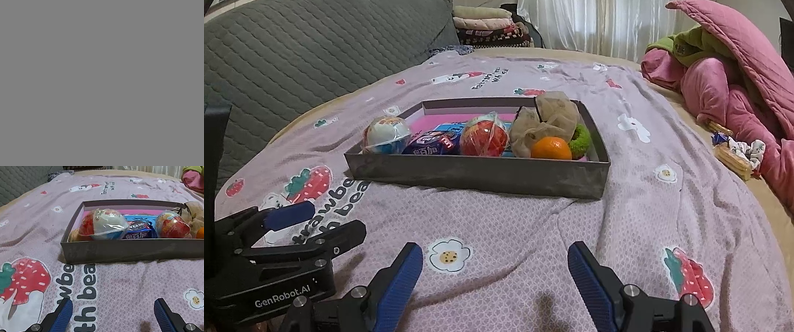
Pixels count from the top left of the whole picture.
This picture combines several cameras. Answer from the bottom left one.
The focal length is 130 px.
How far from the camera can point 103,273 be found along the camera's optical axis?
6.91 inches

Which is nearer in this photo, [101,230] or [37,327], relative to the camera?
[37,327]

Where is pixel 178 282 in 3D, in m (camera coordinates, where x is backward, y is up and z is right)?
(-0.155, -0.043, 0.102)

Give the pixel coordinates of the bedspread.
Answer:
(117, 289)

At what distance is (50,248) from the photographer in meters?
0.234

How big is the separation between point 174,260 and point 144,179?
75.7 centimetres

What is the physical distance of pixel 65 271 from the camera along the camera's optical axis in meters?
0.180

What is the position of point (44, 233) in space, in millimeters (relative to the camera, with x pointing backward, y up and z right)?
(-284, 38, -131)

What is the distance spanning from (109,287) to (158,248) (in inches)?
3.51

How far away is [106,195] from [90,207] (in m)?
0.159

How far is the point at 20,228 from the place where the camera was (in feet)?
1.007

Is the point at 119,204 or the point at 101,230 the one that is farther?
the point at 119,204

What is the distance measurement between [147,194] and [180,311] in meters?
0.509

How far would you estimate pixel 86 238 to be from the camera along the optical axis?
18.2cm

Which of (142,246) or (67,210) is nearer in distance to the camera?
(142,246)

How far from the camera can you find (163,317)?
0.083 meters

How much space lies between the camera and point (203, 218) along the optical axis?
0.202m

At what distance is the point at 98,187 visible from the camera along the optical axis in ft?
1.937
